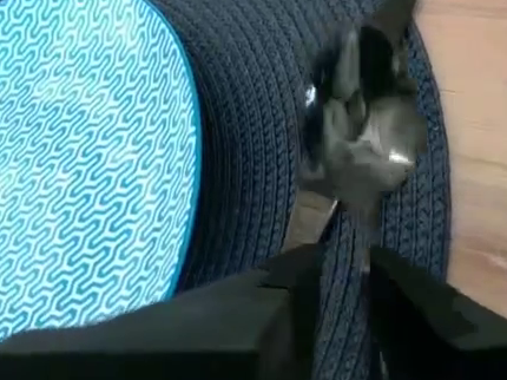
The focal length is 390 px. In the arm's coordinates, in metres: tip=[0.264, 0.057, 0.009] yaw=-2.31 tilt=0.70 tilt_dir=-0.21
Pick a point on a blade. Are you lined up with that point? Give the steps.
Blade: at (390, 19)
Where the gripper would land if it went straight down: (363, 265)
Offset right in the picture: about 0.014 m
Offset up in the picture: about 0.084 m
Picture right, in the arm's axes = (cos(yaw), sin(yaw)) = (cos(-2.31), sin(-2.31)) = (-0.674, -0.739)
Picture up, in the arm's axes = (-sin(yaw), cos(yaw)) = (0.739, -0.674)
Move = offset right * picture right + offset up * picture up = 0.014 * (-0.674, -0.739) + 0.084 * (0.739, -0.674) = (0.053, -0.067) m
New position = tip + move = (0.264, 0.057) + (0.053, -0.067) = (0.317, -0.010) m
Distance to move = sqrt(0.053^2 + (-0.067)^2) = 0.085 m
Lined up (within 0.02 m)? 0.085 >= 0.02, so no
